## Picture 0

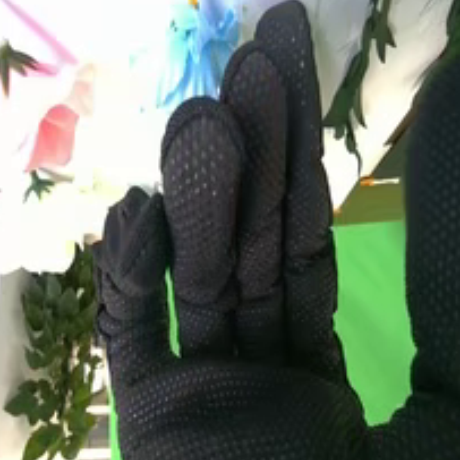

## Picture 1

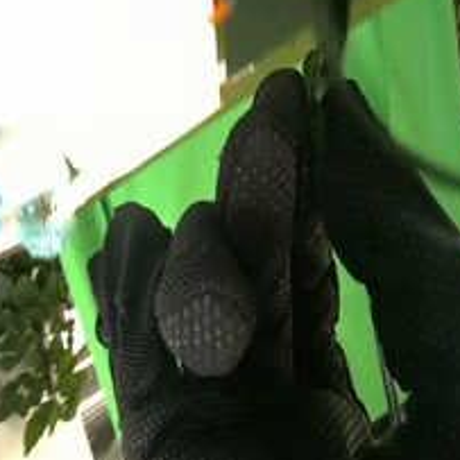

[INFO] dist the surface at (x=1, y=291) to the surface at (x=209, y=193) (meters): 2.22
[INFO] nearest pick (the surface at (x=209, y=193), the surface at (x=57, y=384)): surface at (x=209, y=193)
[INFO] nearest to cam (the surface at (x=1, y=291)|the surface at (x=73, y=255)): surface at (x=73, y=255)
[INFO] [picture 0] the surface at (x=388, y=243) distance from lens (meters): 1.13
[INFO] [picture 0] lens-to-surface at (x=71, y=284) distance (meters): 2.57
